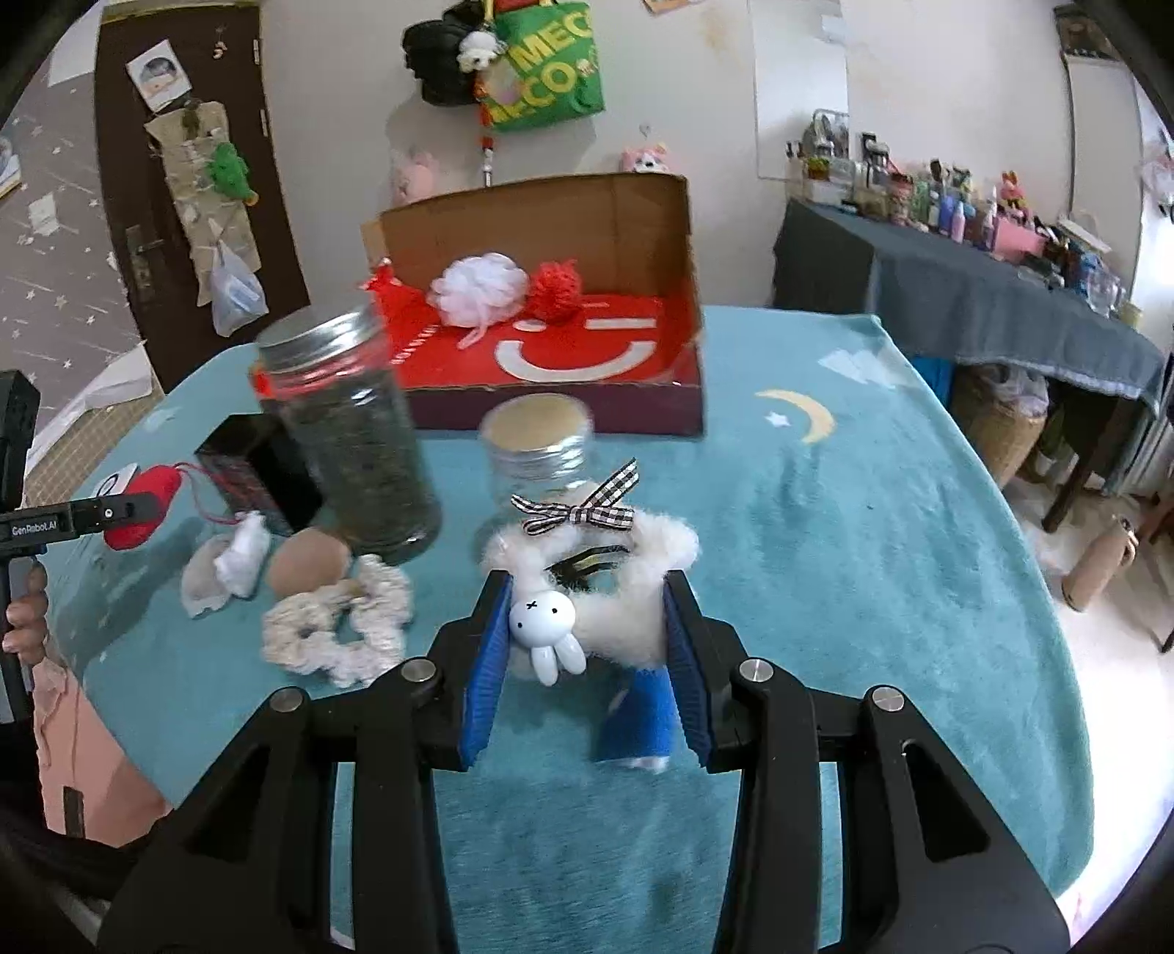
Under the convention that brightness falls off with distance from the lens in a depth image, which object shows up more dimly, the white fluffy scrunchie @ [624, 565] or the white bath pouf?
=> the white bath pouf
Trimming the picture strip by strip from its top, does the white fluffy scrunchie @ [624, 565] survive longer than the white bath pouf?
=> yes
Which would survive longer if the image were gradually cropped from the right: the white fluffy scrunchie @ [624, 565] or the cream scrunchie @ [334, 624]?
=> the cream scrunchie
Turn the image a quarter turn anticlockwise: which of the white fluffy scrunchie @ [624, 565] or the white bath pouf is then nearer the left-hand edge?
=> the white bath pouf
